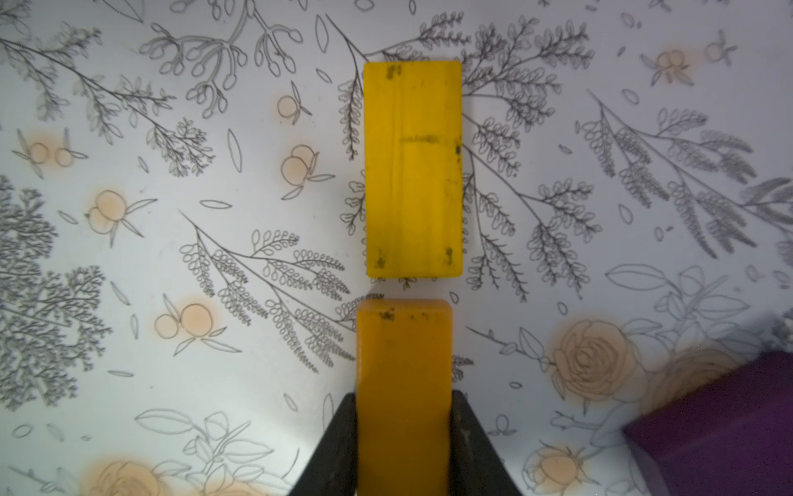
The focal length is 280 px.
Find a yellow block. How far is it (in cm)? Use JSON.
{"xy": [414, 170], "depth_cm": 8.4}
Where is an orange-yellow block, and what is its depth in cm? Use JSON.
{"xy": [403, 369], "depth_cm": 8.3}
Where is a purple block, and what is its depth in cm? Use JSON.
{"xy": [721, 429], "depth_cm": 8.5}
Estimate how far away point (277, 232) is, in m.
0.099
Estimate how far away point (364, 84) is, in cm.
8.3
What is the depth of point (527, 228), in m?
0.098
